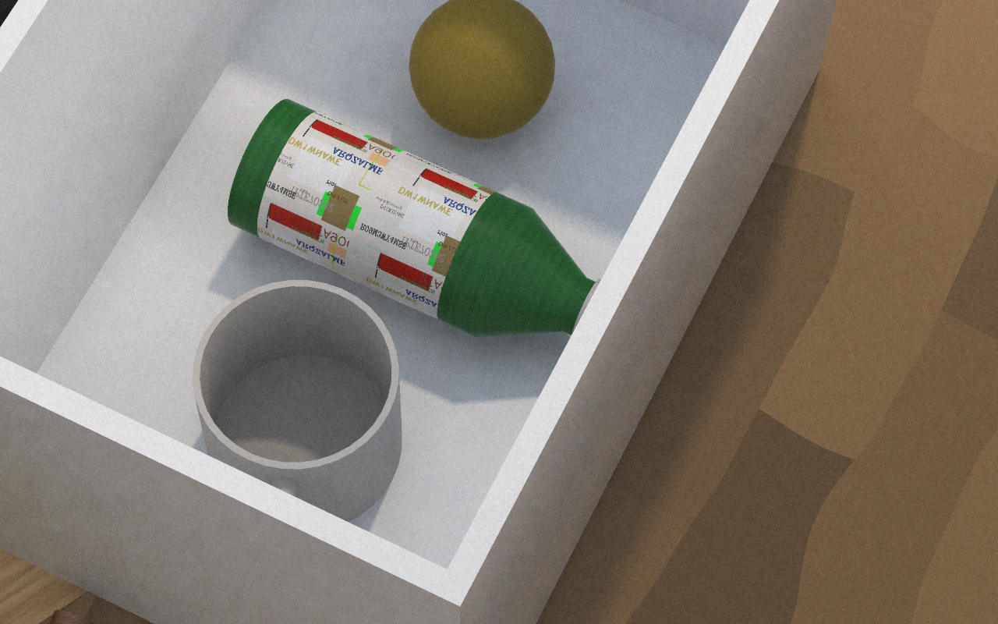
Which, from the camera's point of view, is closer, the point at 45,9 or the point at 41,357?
the point at 45,9

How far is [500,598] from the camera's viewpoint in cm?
102.1

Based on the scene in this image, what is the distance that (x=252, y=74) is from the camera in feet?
4.156

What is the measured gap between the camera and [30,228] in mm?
1117

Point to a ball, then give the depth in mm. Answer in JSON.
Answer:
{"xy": [482, 67], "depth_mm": 1199}

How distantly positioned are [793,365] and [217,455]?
26.6 centimetres

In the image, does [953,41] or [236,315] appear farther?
[953,41]

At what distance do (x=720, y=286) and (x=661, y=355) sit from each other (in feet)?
0.237

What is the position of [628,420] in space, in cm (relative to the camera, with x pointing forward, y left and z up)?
(116.1, -5.6, -4.7)

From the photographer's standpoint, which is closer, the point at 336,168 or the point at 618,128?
the point at 336,168

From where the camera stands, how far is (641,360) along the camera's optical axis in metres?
1.112

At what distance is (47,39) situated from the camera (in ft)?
3.433

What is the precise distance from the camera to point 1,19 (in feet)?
4.073

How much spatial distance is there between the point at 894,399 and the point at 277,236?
28.5cm

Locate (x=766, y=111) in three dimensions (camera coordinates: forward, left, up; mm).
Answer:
(1150, -114, 86)

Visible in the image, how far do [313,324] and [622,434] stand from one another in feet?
0.468

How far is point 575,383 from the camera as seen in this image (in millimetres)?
967

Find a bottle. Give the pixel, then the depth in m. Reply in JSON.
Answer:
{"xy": [405, 227], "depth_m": 1.168}

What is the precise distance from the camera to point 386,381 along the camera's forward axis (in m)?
1.172
